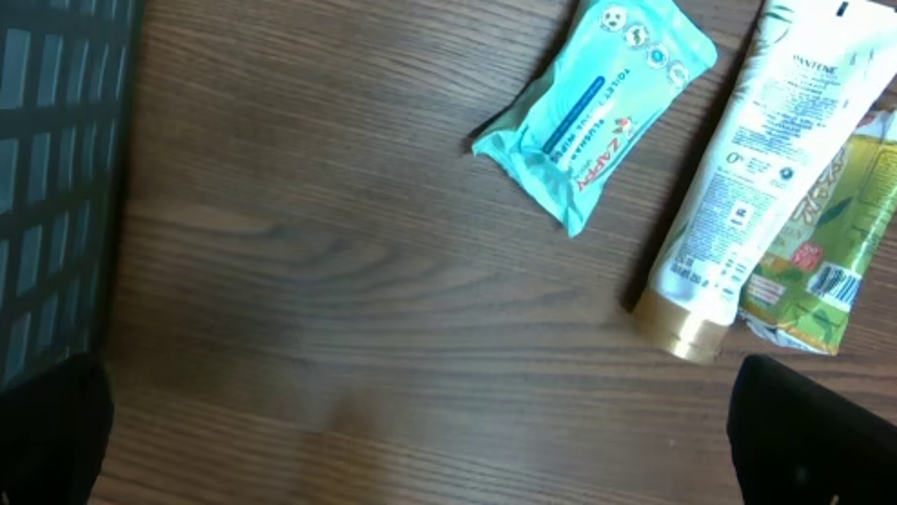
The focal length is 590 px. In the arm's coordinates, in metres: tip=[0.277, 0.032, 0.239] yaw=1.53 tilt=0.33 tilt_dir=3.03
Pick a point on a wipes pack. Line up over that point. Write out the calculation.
Wipes pack: at (594, 91)
Going straight down, the gripper lands at: (399, 183)
Offset right in the picture ≈ 0.101 m
Offset up in the picture ≈ 0.054 m
Picture right, in the arm's axes = (cos(yaw), sin(yaw)) = (cos(1.53), sin(1.53)) = (0.041, 0.999)
Picture up, in the arm's axes = (-sin(yaw), cos(yaw)) = (-0.999, 0.041)
Move = offset right × picture right + offset up × picture up = 0.101 × (0.041, 0.999) + 0.054 × (-0.999, 0.041) = (-0.050, 0.103) m
Goal = tip + move = (0.277, 0.032) + (-0.050, 0.103) = (0.227, 0.135) m
Distance to move = √((-0.050)² + 0.103²) = 0.114 m
Lined up before moving (within 0.02 m)? 0.114 ≥ 0.02, so no
